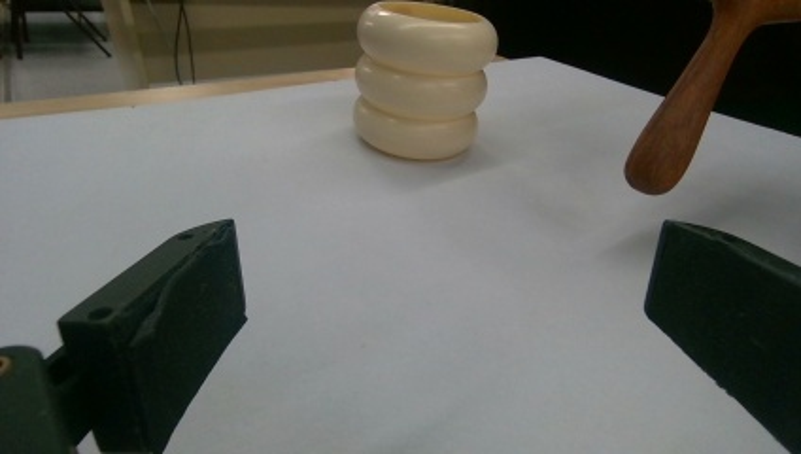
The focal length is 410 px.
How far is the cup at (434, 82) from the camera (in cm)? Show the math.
True span: about 9.9 cm
Opposite edges: (355, 73), (486, 89)
Span in pixels = sqrt((486 - 355)^2 + (89 - 73)^2) = 132 px
Depth = focal length * true span / span in pixels = 410 * 9.9 / 132 = 30.8 cm
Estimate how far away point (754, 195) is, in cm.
33.7
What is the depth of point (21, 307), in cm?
17.0
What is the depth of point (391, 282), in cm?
20.8
